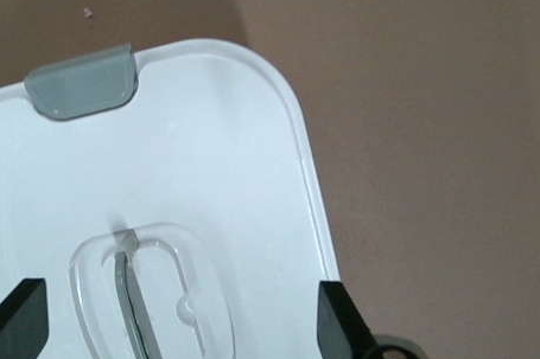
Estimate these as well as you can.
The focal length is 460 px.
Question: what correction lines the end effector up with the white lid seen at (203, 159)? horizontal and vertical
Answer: 0.6 cm to the right, 3.7 cm up

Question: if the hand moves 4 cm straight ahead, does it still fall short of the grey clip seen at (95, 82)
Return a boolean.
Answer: True

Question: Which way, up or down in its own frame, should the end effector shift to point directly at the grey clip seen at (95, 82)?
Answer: Up

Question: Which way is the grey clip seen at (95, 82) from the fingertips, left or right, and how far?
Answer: 5.4 cm to the left

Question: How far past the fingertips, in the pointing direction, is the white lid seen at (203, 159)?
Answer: About 10.4 cm

